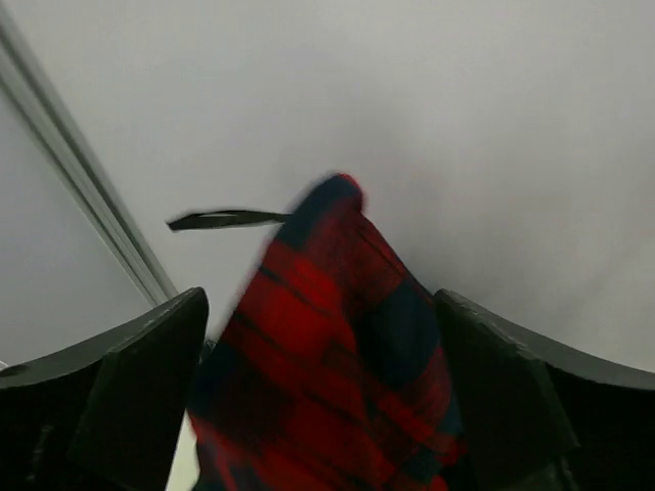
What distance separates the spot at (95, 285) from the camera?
462 millimeters.
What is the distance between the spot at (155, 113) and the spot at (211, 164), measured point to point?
67 millimeters.
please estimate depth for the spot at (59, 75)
360 millimeters.
